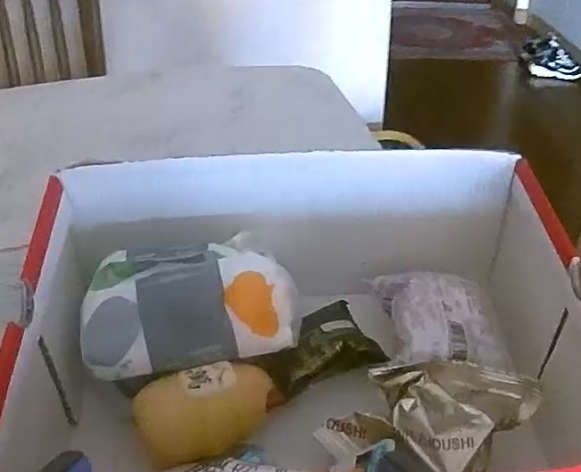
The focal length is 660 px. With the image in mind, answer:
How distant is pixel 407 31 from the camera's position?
2.79 meters

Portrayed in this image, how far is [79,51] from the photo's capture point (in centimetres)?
127.1

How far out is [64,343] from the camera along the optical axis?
0.34m

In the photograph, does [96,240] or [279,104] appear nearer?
[96,240]

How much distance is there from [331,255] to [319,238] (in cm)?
1.6

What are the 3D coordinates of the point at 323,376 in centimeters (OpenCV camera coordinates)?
(1.9, 7.9, 37.1)

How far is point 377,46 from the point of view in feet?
4.74

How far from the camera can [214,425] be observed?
317 mm

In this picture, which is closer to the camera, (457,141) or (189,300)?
(189,300)

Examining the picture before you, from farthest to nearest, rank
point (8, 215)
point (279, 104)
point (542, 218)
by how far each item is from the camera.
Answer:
point (279, 104)
point (8, 215)
point (542, 218)

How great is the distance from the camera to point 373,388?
1.240ft

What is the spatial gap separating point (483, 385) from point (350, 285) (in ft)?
0.43

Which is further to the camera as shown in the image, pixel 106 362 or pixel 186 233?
pixel 186 233

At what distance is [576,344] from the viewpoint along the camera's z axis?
30.8 cm

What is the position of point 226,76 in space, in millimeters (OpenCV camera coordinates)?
(-67, -174, 704)

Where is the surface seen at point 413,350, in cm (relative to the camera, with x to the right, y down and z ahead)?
(6.7, 6.1, 35.5)

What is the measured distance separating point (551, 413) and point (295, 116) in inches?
15.45

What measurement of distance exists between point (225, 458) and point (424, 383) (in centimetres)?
11.0

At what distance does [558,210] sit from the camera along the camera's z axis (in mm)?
1848

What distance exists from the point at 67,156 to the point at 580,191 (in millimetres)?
1740

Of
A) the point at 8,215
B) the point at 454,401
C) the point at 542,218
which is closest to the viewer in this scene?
the point at 454,401

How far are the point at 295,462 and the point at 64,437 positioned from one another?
0.415 feet

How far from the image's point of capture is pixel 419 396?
0.33 m
